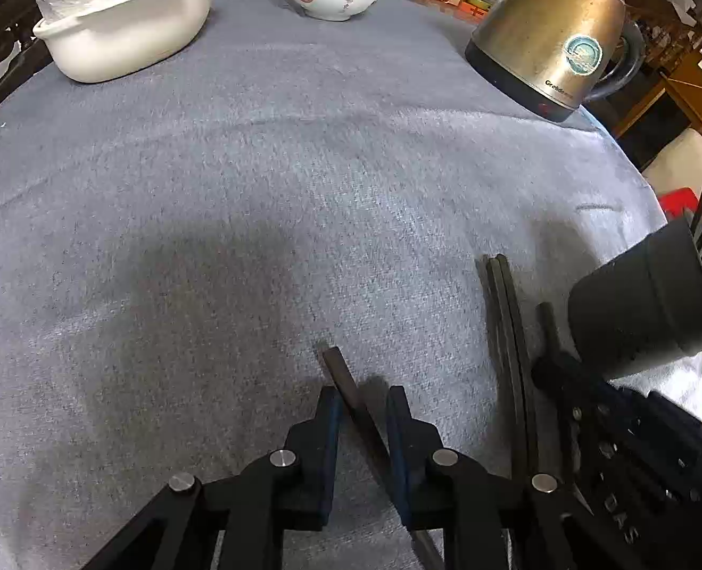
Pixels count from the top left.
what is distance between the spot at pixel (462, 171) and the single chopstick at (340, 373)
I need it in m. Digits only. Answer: 0.156
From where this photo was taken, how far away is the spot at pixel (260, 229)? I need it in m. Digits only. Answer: 0.151
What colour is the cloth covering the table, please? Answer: Bluish grey
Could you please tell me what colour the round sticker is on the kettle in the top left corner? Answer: The kettle is actually in the top right, and its round sticker is teal and white.
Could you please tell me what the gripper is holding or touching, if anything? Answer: A dark, chopstick-like stick lies between the gripper's fingers, but it doesn't appear to be firmly gripped.
